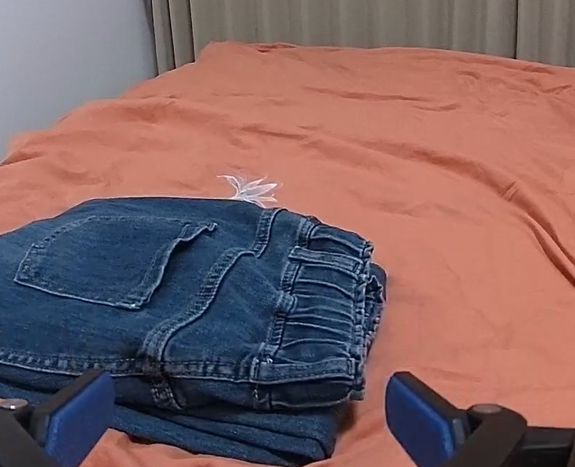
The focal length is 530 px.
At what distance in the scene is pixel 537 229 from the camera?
489mm

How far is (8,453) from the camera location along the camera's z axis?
0.068 metres

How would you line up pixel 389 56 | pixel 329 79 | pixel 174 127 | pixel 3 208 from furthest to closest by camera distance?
pixel 389 56, pixel 329 79, pixel 174 127, pixel 3 208

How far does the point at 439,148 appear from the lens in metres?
0.637

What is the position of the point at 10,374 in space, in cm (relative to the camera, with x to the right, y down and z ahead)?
(-16.7, 8.5, 28.3)

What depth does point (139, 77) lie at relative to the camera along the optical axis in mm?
1819

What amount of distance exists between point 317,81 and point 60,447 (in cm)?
96.4

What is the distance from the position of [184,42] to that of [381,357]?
177.2cm

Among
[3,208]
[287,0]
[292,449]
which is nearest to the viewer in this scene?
[292,449]

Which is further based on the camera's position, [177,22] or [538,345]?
[177,22]

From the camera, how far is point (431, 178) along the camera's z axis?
1.937 feet

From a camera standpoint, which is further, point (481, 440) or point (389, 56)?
point (389, 56)

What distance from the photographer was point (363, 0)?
66.27 inches

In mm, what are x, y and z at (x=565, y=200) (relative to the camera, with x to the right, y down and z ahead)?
(316, -39, 545)

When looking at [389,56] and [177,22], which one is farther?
[177,22]

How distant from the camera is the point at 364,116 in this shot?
0.796m

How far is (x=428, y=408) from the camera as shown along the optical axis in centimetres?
10.3

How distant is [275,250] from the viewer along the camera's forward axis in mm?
392

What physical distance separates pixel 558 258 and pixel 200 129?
0.478 m

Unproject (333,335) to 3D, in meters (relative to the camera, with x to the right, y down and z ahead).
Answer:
(0.027, 0.059, 0.306)

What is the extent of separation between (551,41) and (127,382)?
1.827 m

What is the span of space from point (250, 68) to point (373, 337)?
83.3cm

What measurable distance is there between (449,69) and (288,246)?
854mm
